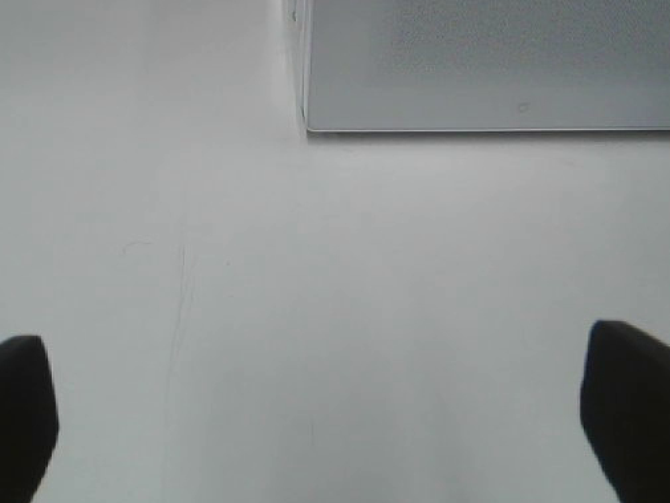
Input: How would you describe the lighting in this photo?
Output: Soft and fairly even
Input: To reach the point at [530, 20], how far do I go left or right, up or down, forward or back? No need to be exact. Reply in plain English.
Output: 0.14 m to the right, 0.04 m up and 0.37 m forward in the gripper frame.
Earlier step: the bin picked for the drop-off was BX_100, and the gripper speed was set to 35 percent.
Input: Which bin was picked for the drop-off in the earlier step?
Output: BX_100
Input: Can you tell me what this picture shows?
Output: Two dark gripper fingers reach in from the lower corners over a pale, lightly scratched surface, with part of a flat grey panel or box at the top right.
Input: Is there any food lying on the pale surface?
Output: No, there isn't.
